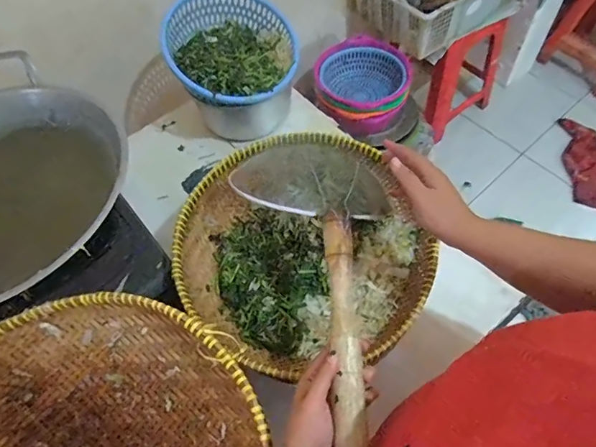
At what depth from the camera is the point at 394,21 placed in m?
1.296

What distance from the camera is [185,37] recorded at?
2.814ft

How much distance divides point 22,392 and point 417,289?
55.0 cm

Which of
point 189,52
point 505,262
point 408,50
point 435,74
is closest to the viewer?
point 505,262

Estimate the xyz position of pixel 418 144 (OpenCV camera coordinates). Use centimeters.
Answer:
(44.9, -29.4, 154.3)

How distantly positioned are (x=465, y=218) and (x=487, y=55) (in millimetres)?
1501

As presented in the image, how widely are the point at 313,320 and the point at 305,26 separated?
1215 millimetres

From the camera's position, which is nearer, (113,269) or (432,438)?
(432,438)

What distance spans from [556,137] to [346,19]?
95.3cm

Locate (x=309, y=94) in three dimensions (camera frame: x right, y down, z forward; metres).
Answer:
(0.044, -0.492, 1.580)

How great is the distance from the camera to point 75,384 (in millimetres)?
569

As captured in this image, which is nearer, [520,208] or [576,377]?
[576,377]

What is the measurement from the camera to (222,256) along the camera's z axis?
639mm

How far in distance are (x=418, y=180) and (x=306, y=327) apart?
0.263 metres

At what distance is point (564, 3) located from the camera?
165.4 centimetres

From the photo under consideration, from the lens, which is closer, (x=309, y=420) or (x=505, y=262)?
(x=309, y=420)

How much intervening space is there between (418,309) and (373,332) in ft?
0.243

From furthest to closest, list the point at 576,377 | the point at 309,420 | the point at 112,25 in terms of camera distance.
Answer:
1. the point at 112,25
2. the point at 309,420
3. the point at 576,377

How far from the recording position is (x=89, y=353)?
0.571 meters

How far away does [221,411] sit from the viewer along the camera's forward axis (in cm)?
52.2

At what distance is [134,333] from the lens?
565 millimetres

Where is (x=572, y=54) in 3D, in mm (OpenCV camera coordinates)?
(1224, -754, 1827)

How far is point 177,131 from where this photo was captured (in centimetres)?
97.3
